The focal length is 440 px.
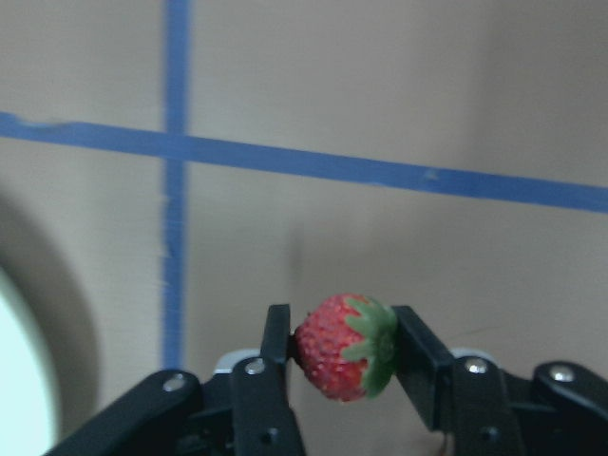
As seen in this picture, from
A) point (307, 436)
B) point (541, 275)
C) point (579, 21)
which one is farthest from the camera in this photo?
point (307, 436)

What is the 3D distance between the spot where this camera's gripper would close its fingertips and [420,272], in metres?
0.05

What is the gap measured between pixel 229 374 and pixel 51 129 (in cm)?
13.1

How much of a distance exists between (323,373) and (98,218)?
11.7cm

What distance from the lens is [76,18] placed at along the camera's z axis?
170mm

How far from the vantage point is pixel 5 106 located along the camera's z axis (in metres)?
0.18

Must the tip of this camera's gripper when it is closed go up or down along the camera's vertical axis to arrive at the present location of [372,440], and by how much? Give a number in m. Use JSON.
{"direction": "down", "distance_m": 0.062}

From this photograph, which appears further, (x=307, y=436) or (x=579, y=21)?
(x=307, y=436)

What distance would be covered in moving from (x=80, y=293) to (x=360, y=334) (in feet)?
0.43

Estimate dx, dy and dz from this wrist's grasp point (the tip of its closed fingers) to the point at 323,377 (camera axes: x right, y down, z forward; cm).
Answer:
(-0.8, 0.7, -2.4)

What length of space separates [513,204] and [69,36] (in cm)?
18.7

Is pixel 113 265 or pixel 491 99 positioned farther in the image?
pixel 113 265

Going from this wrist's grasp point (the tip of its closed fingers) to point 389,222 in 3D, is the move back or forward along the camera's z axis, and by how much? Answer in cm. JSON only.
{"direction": "forward", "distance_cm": 2.4}

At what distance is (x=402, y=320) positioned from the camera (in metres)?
0.14

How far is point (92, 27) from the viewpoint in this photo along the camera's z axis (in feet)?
0.56

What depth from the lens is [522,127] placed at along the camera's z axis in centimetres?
17.3

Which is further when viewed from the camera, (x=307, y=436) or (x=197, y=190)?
(x=307, y=436)

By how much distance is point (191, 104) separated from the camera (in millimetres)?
175

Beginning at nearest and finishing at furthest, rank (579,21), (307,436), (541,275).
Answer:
(579,21)
(541,275)
(307,436)

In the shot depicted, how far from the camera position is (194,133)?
0.18m

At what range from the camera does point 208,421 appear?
0.10 m

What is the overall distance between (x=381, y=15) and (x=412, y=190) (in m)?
0.07

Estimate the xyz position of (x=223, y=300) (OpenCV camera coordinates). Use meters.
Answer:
(-0.038, 0.032, 0.193)

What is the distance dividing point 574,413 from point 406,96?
0.393 ft

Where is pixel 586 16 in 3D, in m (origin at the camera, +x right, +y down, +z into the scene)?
(0.102, -0.078, 0.164)

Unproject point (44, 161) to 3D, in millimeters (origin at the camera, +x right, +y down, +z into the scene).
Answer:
(-110, -27, 182)

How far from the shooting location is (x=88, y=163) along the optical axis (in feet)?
0.60
